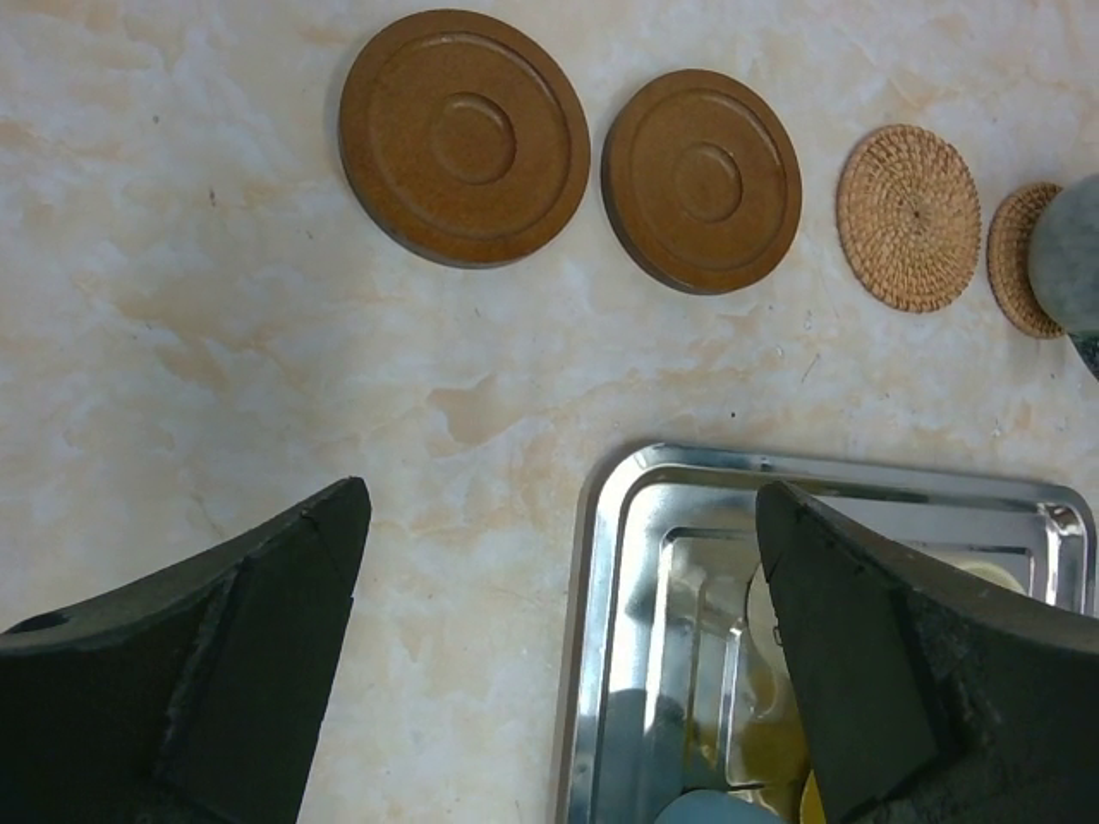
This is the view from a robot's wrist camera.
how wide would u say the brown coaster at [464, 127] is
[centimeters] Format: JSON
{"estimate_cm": 10.8}

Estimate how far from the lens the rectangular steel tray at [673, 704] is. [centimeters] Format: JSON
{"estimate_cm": 32.8}

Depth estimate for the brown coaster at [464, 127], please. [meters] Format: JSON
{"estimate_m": 0.290}

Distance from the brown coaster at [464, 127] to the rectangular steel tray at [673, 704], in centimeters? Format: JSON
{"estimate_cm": 28.7}

